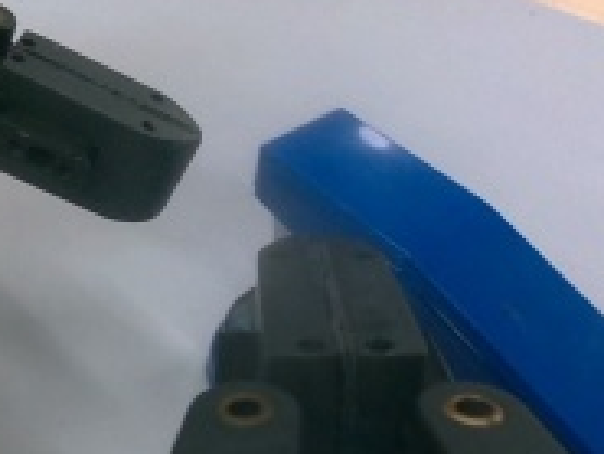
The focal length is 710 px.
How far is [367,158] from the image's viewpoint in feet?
0.446

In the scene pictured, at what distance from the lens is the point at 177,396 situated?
6.41 inches

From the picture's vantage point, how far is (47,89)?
12.7 centimetres

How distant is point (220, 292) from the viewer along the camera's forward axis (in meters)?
0.189

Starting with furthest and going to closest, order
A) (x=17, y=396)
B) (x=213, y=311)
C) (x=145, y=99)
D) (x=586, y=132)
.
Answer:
(x=586, y=132), (x=213, y=311), (x=17, y=396), (x=145, y=99)

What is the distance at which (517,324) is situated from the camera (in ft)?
0.380

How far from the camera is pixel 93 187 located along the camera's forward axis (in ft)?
0.453

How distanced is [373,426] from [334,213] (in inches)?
2.61

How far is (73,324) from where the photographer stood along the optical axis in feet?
0.589

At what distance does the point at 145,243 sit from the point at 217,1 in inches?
6.33

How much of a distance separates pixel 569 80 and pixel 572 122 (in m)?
0.028

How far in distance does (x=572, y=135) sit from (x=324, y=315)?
0.638 ft

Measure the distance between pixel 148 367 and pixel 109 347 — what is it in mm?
12

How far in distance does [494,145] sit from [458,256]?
0.125 metres

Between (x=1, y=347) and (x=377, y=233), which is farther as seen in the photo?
(x=1, y=347)

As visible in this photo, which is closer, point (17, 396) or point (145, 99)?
point (145, 99)

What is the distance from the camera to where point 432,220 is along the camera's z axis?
12.6 cm

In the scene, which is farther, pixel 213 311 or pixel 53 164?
pixel 213 311

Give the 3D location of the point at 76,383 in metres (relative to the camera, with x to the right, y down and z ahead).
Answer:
(-0.054, 0.038, 0.166)

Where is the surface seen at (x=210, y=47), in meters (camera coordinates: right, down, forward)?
(-0.038, -0.073, 0.290)

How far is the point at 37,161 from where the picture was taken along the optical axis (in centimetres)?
13.2

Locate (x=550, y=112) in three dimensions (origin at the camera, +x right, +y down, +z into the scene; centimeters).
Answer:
(8.4, -3.9, 25.1)

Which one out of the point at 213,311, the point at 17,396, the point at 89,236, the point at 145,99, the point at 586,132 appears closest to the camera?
the point at 145,99
